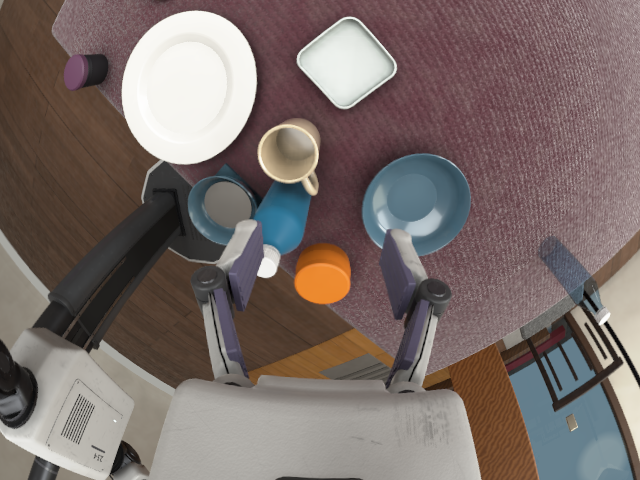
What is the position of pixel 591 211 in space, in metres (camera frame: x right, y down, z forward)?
(0.672, -0.071, 0.389)

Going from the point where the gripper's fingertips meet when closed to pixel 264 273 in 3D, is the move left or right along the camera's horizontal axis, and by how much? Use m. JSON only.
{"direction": "left", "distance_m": 0.059}

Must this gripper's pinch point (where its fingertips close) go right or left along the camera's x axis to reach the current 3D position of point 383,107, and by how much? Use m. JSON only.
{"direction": "right", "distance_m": 0.093}

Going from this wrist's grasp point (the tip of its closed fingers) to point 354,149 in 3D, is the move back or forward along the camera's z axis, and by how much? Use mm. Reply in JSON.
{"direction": "forward", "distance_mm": 247}

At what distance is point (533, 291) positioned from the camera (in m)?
0.53

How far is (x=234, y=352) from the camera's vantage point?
72 millimetres

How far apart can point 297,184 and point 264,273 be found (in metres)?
0.16

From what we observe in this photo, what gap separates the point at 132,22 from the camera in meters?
0.25

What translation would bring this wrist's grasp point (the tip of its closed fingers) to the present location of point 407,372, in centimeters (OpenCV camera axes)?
(2.7, 3.6, -6.2)

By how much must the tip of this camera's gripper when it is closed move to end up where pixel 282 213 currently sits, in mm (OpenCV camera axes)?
(-45, -38, 163)

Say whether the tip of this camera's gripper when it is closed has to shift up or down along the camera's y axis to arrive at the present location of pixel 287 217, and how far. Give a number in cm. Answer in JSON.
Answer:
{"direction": "up", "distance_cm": 3.3}

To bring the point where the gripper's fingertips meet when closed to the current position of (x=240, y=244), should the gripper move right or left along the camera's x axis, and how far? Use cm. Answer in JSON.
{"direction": "left", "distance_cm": 3.8}

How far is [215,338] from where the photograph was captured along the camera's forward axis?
0.08 m

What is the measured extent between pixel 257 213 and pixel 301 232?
5.8 centimetres

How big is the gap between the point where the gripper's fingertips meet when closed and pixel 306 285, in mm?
332

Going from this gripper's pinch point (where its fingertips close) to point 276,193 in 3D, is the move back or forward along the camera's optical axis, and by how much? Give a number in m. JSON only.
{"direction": "forward", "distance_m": 0.201}

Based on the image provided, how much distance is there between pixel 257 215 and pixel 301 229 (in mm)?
56

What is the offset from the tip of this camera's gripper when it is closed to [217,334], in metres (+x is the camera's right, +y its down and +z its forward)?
(-0.035, 0.024, -0.060)

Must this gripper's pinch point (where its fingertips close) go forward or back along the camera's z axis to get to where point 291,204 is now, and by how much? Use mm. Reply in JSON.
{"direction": "forward", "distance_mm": 183}

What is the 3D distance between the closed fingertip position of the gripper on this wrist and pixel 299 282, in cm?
32.9
